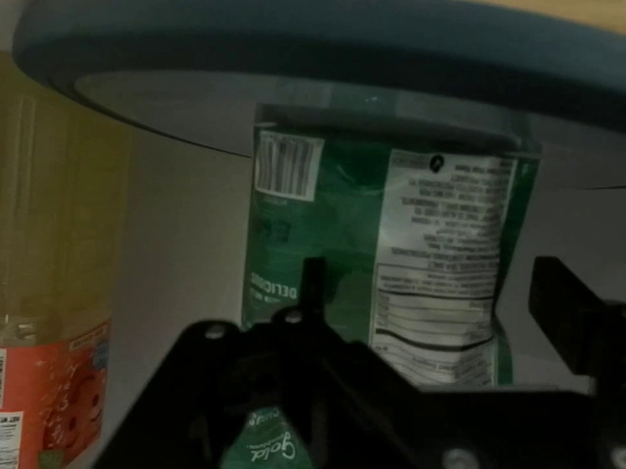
Which of pixel [581, 35] or the green packet at [347, 195] is the shorter distance from the camera?

Pixel [581, 35]

Less than 100 millimetres between the lens and pixel [48, 151]?

No

Work out how far the blue-rimmed plate at [381, 40] is from the camera's viewpoint. (Unit: millimetres)

89 millimetres

100 millimetres — is pixel [25, 306] closer than that to the camera?

No

